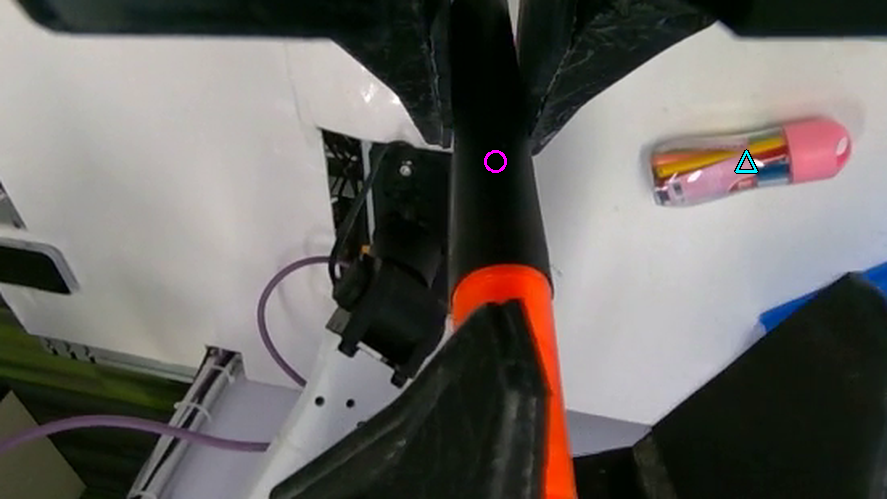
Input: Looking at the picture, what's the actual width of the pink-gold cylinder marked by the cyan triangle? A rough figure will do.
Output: about 40 mm
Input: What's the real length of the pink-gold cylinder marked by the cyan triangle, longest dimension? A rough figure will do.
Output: about 133 mm
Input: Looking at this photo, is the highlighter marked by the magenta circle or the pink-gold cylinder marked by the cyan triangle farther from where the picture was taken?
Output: the pink-gold cylinder
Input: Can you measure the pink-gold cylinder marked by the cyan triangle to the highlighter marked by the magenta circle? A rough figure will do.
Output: about 383 mm
